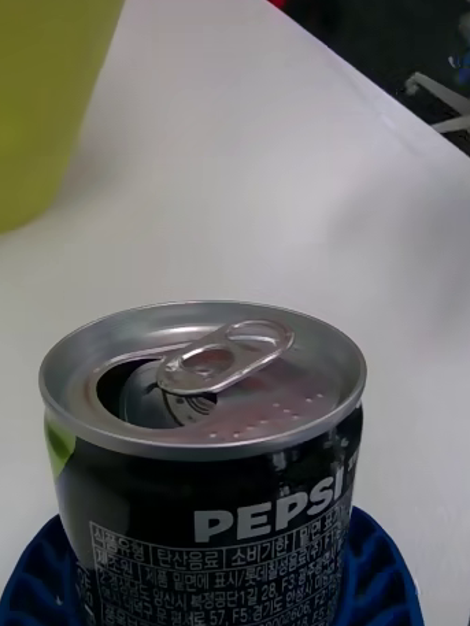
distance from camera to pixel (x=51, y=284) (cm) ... 38.0
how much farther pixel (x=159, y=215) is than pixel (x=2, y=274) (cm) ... 8.7
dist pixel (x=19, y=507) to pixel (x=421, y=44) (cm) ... 318.5
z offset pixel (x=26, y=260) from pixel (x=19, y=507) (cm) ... 8.5
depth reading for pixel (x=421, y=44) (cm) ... 288.1
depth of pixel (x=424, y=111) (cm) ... 248.2
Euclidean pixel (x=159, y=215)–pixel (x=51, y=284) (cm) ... 11.8
